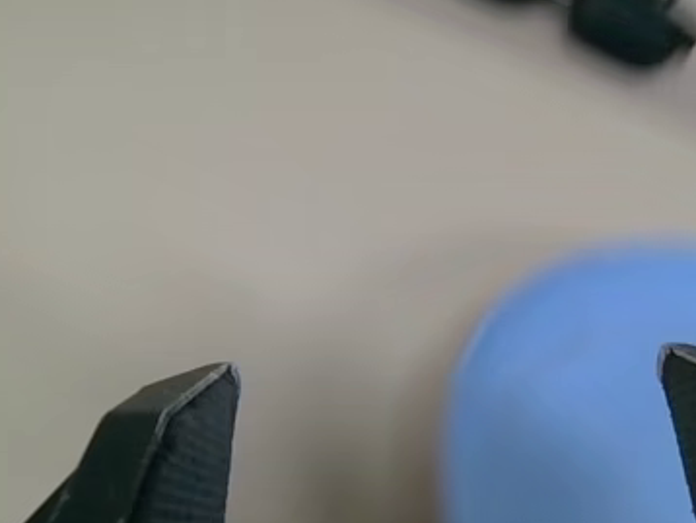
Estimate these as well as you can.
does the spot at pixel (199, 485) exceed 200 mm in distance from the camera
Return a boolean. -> False
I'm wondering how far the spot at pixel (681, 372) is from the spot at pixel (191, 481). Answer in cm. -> Somewhere around 6.2 cm.
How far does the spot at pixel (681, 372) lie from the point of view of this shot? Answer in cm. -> Close to 9.5 cm.
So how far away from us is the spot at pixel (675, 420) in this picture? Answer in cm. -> Its depth is about 9.6 cm.
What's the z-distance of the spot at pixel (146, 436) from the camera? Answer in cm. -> 7.3 cm, roughly.
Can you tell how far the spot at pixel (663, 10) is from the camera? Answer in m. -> Maybe 0.443 m.
